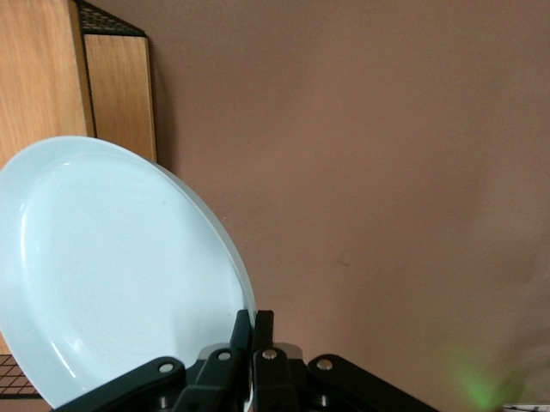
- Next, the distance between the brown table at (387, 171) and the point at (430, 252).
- The point at (430, 252) lies at a distance from the brown table at (387, 171) of about 0.141 m.
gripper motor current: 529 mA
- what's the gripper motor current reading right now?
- the gripper motor current is 529 mA.
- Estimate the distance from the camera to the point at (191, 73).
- Looking through the camera, the point at (191, 73) is about 0.377 m away.
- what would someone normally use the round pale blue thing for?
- it's normally used for serving or eating food.
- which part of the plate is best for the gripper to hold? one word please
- rim
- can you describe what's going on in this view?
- a black gripper is at a pale blue plate, over a plain brown surface. some light wooden pieces with black mesh are in the upper left, and there's a faint green glow in the lower right.
